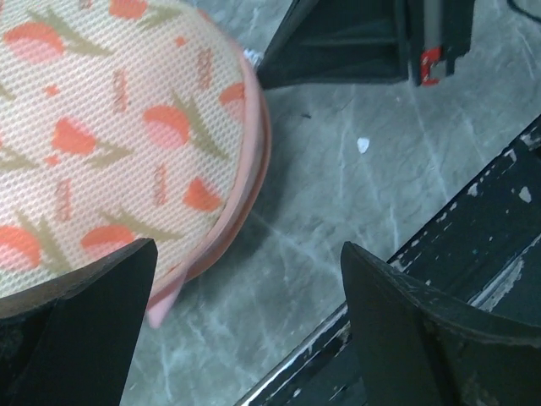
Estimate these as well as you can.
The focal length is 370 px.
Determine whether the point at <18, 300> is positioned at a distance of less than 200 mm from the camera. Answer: yes
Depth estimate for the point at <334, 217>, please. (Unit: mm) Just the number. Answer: 253
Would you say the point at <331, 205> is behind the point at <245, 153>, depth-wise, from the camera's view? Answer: yes
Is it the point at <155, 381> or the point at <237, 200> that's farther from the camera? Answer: point at <155, 381>
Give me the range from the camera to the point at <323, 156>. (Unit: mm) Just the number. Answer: 255
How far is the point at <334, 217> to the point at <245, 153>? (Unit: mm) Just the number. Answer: 90
